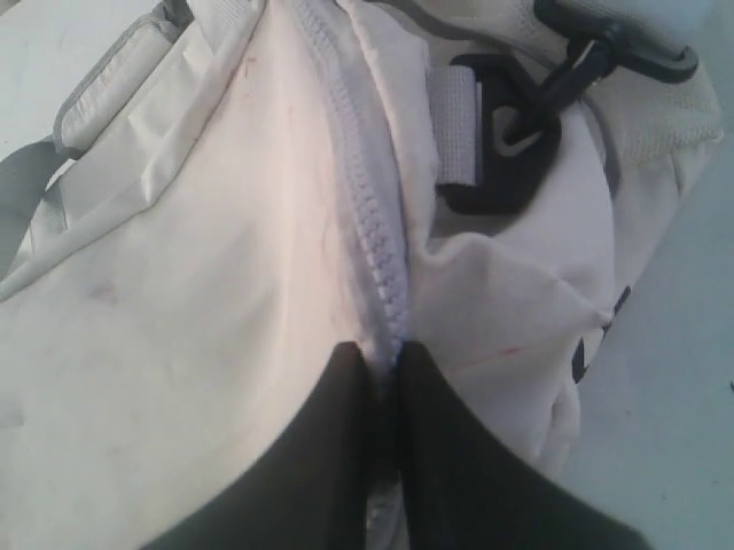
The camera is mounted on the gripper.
Distance of the surface at [627, 322] relative to the surface at [594, 401]?
a: 1.9 centimetres
b: 3.7 centimetres
c: 7.0 centimetres
d: 1.0 centimetres
b: 3.7 centimetres
Distance of the surface at [76, 24] relative to the surface at [452, 421]?
a: 48.5 centimetres
b: 143.9 centimetres
c: 83.5 centimetres
d: 28.1 centimetres
a: 48.5 centimetres
Distance of the surface at [723, 401] relative to the surface at [247, 510]?
a: 21.8 centimetres
b: 14.5 centimetres
c: 32.8 centimetres
a: 21.8 centimetres
the depth at the surface at [594, 401]?
a: 13.2 centimetres
b: 24.3 centimetres
b: 24.3 centimetres
i need the depth for the surface at [247, 510]
a: 3.6 centimetres
b: 11.6 centimetres
c: 6.5 centimetres
d: 20.9 centimetres
c: 6.5 centimetres
How much extra depth does the surface at [76, 24] have over the surface at [627, 322]?
a: 21.3 centimetres
b: 13.1 centimetres
a: 21.3 centimetres
How much further away from here is the surface at [723, 401] than the surface at [442, 429]?
a: 13.7 centimetres
b: 9.4 centimetres
a: 13.7 centimetres
What's the z-distance of the surface at [452, 421] from the camera?
a: 15.1 centimetres
b: 8.5 centimetres
b: 8.5 centimetres
